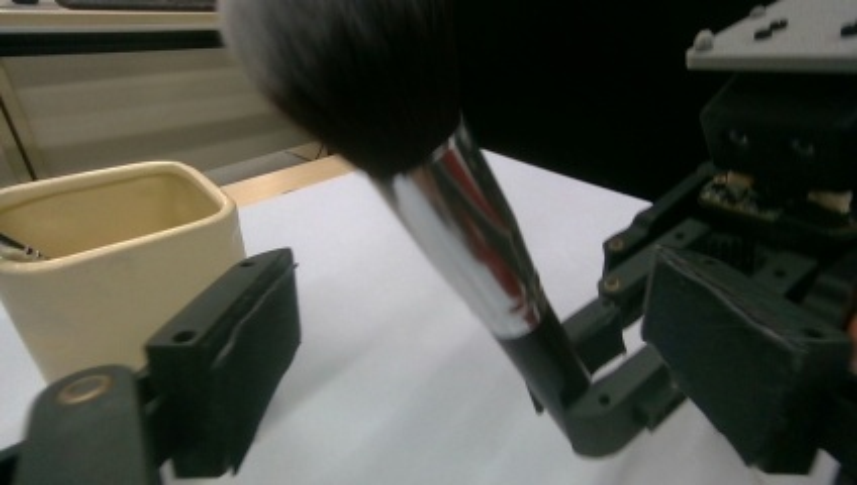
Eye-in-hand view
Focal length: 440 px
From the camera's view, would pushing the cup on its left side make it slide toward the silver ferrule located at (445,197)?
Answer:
yes
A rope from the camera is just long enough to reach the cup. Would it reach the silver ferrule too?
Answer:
yes
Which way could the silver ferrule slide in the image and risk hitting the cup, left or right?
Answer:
left
